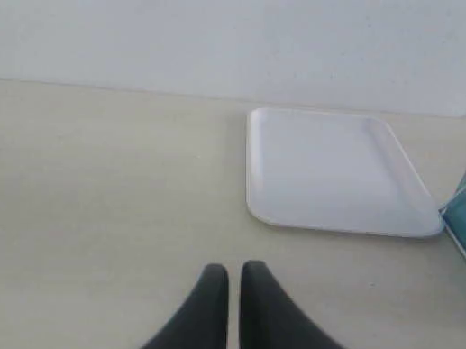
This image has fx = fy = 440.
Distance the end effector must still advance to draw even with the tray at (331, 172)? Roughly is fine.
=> 39 cm in the pointing direction.
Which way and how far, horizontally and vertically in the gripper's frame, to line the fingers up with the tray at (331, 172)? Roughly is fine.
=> Move the gripper 11 cm right and 8 cm down.
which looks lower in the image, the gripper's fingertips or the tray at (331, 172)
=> In the image, the gripper's fingertips appear lower than the tray at (331, 172).
